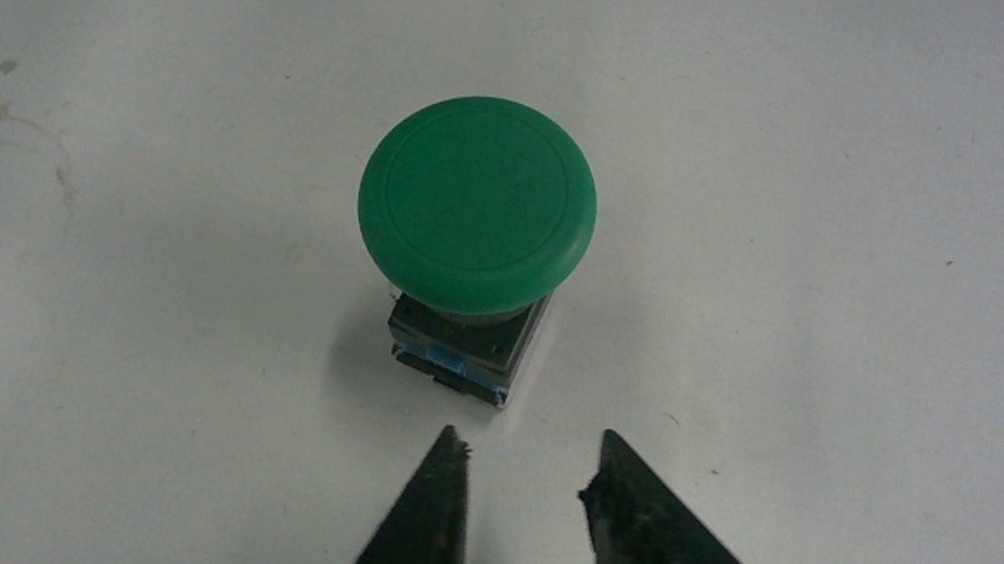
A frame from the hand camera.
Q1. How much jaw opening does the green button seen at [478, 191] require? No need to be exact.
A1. 4 cm.

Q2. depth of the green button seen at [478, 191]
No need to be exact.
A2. 11 cm.

